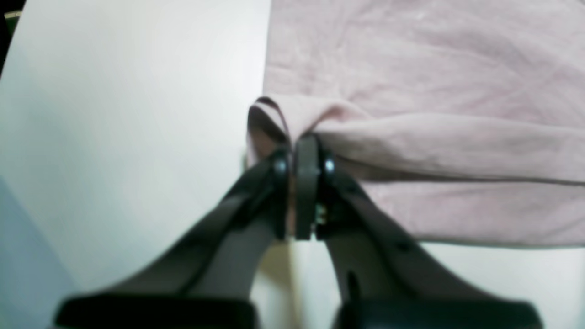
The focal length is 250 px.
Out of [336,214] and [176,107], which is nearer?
[336,214]

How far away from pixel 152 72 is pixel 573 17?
0.334 m

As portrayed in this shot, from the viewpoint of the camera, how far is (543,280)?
0.546 ft

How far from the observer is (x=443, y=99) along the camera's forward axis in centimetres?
18.5

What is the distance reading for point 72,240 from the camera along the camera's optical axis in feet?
0.482

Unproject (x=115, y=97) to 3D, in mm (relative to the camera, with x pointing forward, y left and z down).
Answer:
(158, 117, -45)

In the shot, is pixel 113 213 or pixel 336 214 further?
pixel 113 213

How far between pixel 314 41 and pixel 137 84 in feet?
0.400

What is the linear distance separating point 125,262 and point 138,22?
0.510 ft

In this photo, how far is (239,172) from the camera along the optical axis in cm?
15.8

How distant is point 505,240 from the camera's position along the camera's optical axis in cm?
16.6

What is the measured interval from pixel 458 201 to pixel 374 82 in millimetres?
98

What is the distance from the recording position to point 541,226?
16.8 cm

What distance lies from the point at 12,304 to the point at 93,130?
112 mm

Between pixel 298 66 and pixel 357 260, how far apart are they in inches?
5.46

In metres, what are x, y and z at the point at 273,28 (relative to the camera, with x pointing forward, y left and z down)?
(0.173, 0.017, -0.097)

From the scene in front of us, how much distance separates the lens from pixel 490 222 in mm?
164

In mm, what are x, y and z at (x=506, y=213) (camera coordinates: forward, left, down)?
(165, -140, 31)

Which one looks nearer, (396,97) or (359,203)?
(359,203)

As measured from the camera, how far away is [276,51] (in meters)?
0.171

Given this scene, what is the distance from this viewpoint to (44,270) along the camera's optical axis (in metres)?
0.144
